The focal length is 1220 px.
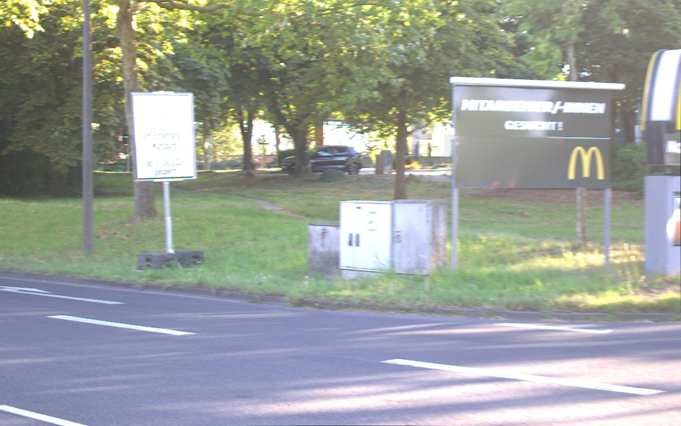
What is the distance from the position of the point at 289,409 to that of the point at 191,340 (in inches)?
182

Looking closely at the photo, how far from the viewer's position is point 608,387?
976cm

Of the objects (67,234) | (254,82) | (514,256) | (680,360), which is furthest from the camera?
(254,82)

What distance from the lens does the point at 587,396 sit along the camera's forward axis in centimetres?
920

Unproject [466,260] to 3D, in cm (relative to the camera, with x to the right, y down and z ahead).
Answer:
(216, 85, 2034)

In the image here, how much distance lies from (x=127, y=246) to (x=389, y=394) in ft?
58.2

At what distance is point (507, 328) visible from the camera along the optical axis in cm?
1442

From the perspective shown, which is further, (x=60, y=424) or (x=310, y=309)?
(x=310, y=309)

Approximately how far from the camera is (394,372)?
10673mm

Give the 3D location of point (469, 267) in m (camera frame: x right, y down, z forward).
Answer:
(1.92, 0.85, 17.71)

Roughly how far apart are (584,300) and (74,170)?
3918cm

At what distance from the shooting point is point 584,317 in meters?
15.0

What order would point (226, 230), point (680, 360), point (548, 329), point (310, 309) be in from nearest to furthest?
point (680, 360)
point (548, 329)
point (310, 309)
point (226, 230)

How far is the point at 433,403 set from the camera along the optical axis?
9.02m

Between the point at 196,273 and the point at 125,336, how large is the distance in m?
7.65

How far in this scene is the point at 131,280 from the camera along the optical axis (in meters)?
21.0

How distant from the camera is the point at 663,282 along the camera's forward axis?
17.3m

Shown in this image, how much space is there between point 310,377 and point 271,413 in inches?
64.4

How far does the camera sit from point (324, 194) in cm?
4677

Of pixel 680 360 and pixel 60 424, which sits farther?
pixel 680 360

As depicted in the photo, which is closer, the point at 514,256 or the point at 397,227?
the point at 397,227

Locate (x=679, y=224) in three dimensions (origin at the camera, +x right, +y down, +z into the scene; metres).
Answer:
(4.96, 0.23, 17.68)

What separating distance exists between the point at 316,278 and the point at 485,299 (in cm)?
405
